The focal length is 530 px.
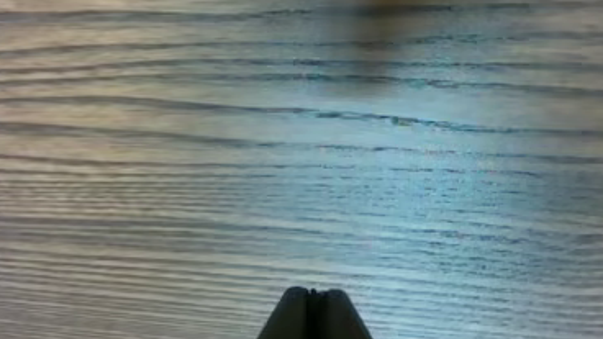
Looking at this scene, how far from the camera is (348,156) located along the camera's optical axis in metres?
0.123

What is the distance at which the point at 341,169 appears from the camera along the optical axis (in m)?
0.126

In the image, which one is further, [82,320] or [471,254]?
[82,320]

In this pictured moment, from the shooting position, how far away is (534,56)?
0.324ft

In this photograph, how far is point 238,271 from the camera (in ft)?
0.521

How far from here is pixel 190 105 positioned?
12.2 cm

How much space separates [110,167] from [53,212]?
0.031 meters

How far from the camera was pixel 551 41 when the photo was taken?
0.096 metres

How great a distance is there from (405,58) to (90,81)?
0.072 meters

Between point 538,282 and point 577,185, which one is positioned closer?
point 577,185

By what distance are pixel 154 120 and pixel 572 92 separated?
0.301 ft

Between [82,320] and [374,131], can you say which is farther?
[82,320]

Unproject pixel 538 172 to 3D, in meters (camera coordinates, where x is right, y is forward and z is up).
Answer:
(0.052, 0.116, -0.001)

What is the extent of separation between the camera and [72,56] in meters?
0.119

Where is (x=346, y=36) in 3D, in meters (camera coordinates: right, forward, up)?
(0.009, 0.104, 0.026)

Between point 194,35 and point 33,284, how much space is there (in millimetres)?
120

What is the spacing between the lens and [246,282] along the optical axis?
161 mm

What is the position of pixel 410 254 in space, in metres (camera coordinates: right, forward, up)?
(0.028, 0.140, -0.022)

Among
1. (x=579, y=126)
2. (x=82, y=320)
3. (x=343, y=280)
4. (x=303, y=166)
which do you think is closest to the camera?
(x=579, y=126)

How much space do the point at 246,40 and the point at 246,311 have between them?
0.311 ft

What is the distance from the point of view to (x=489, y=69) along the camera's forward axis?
10.2cm

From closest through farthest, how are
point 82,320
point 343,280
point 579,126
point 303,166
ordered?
point 579,126
point 303,166
point 343,280
point 82,320

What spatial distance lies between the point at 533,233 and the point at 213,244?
84mm
